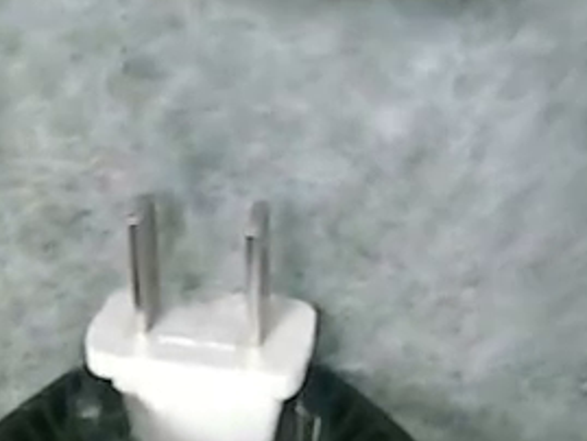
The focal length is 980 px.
Prompt: The white two-prong plug near 197,352 is how far from the surface at 559,108 in centimeters?
Response: roughly 4.5 cm

Prompt: the depth at the white two-prong plug near 197,352 in centimeters?
Response: roughly 10.5 cm

Prompt: How far into the scene is the surface at 540,64, counting from the camera in centimeters?
Response: roughly 9.6 cm

Prompt: Depth reading at the surface at 319,53 in centimeters?
Response: roughly 9.7 cm

Prompt: Could you check if the surface at 483,420 is closer to the camera than 5.3 cm? Yes or no?
Response: no

